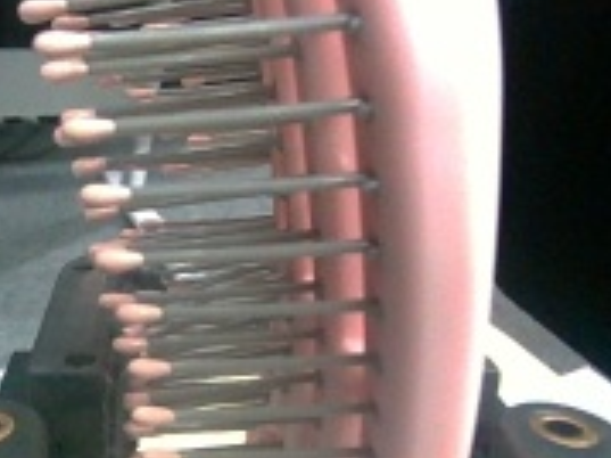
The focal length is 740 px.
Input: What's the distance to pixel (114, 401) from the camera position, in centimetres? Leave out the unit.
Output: 7.9
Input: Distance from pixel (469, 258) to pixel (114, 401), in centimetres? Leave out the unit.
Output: 4.0
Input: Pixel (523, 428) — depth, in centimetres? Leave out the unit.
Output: 7.8
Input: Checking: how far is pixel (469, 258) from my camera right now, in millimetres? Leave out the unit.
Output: 67
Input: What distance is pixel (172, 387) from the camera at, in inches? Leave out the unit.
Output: 3.1
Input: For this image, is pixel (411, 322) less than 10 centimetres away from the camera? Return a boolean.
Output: True
